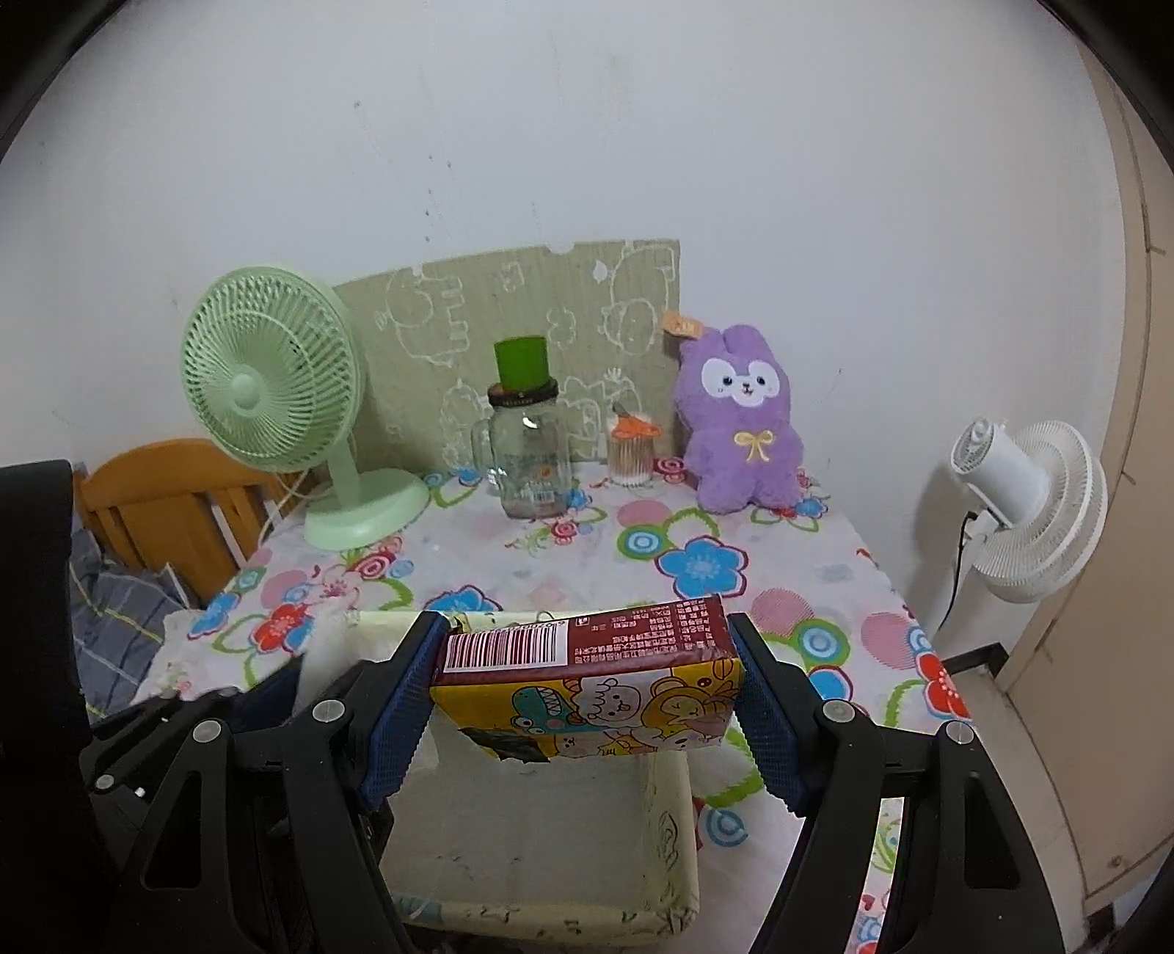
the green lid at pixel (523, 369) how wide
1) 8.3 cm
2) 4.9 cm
2) 4.9 cm
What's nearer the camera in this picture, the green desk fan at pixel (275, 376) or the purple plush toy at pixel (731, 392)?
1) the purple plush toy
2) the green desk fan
2) the green desk fan
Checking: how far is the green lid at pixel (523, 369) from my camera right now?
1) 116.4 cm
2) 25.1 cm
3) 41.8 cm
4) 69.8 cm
3) 41.8 cm
